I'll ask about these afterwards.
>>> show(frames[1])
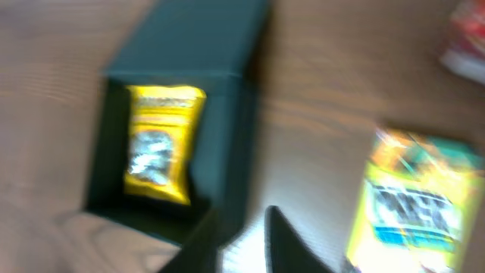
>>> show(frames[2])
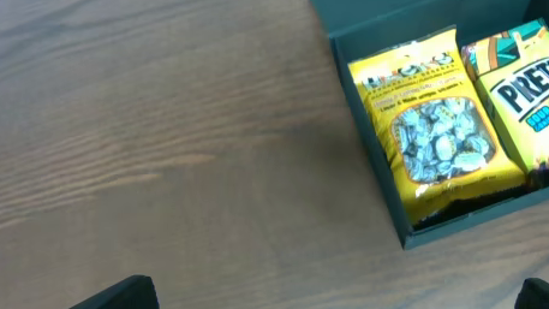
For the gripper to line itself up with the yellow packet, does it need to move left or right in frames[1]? left
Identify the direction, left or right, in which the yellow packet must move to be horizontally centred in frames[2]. left
